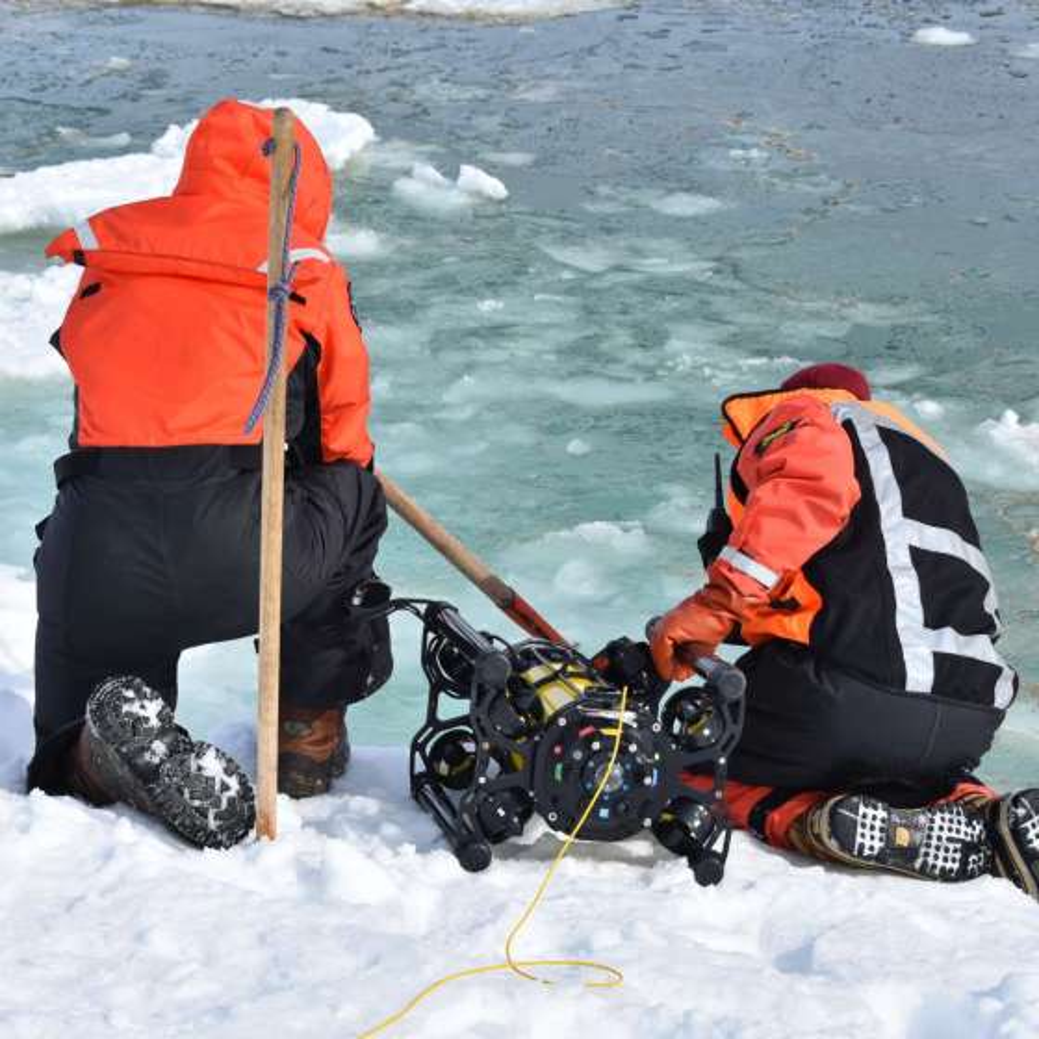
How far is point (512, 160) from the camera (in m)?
19.023
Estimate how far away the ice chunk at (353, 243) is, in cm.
1543.0
